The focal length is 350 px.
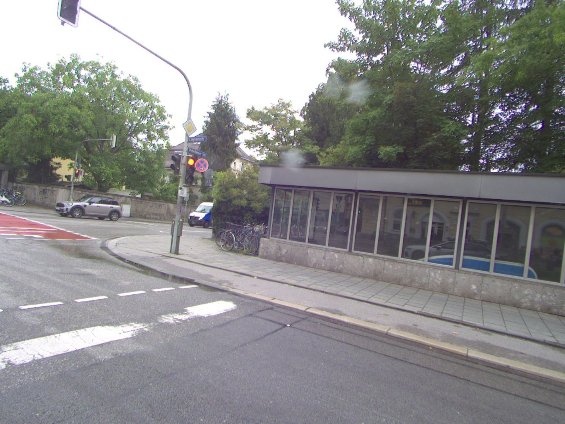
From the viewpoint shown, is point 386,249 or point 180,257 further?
point 386,249

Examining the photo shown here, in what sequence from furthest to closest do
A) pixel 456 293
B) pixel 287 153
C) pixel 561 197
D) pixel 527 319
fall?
pixel 287 153 → pixel 456 293 → pixel 561 197 → pixel 527 319

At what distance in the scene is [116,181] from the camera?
30.9 metres

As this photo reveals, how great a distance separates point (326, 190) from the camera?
11.2m

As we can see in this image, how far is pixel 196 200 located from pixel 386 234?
41077mm

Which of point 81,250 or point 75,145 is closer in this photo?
point 81,250

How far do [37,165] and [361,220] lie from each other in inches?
1159

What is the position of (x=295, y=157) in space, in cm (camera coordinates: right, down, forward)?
(80, -342, 2276)

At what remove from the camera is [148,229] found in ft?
66.9

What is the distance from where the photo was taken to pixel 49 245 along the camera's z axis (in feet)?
32.3

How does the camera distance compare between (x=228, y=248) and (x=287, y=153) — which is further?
(x=287, y=153)

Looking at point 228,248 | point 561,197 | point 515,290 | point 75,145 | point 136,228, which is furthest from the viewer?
point 75,145

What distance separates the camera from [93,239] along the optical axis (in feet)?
40.7

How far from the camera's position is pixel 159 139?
114ft

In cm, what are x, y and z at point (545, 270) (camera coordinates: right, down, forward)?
(714, 153, 977)

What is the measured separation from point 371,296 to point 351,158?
740 centimetres

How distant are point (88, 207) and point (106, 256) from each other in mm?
15827

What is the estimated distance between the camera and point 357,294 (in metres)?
7.95

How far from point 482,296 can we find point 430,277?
1.23 metres

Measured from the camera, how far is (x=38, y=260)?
7374 mm

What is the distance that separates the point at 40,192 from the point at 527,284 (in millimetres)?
32881

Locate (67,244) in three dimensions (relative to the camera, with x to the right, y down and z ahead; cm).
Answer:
(-662, 96, 1041)

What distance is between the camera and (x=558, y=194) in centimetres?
780
